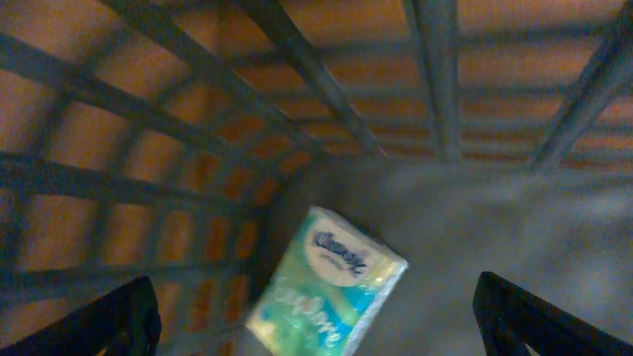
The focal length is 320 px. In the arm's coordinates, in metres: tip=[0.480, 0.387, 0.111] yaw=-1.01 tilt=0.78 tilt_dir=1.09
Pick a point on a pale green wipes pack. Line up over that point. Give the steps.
Pale green wipes pack: pixel (339, 270)
Where the gripper would land: (371, 275)
Gap right in the picture ≈ -0.015 m
Gap up in the picture ≈ 0.001 m
Picture right, in the arm's axes = (cos(yaw), sin(yaw)) = (cos(-1.01), sin(-1.01)) = (0.532, -0.847)
Picture up, in the arm's axes = (-sin(yaw), cos(yaw)) = (0.847, 0.532)
Move = gap right × picture right + gap up × picture up = -0.015 × (0.532, -0.847) + 0.001 × (0.847, 0.532) = (-0.007, 0.013) m
New position = tip + move = (0.480, 0.387) + (-0.007, 0.013) = (0.473, 0.400) m
Length of the move = √((-0.007)² + 0.013²) = 0.015 m
Lined up before the move (within 0.02 m)? 0.015 < 0.02, so yes
